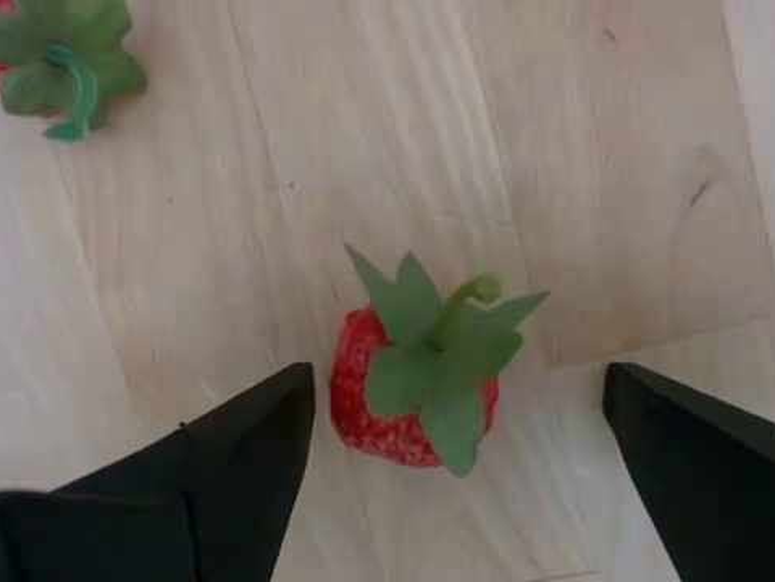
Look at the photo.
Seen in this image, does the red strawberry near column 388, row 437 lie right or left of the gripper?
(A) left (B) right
(A)

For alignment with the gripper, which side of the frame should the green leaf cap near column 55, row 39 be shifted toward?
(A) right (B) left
(A)

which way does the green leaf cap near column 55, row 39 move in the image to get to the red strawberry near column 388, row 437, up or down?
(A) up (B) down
(B)

